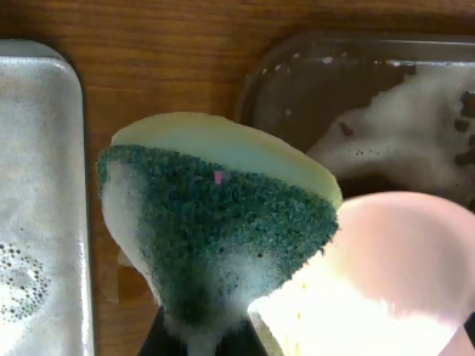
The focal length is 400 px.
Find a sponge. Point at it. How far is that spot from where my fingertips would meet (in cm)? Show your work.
Where the fingertips would meet: pixel (202, 306), depth: about 9.5 cm
Sponge: pixel (220, 198), depth: about 7.4 cm
Ahead = object depth - fingertip depth = 7.4 - 9.5 = -2.1 cm
Right of the fingertips: about 0.4 cm
Down from the fingertips: about -2.8 cm
Total distance = sqrt(ahead^2 + right^2 + down^2) = sqrt((-2.1)^2 + 0.4^2 + (-2.8)^2) = 3.5 cm
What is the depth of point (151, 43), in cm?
21.7
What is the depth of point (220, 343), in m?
0.067
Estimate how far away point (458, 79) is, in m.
0.233
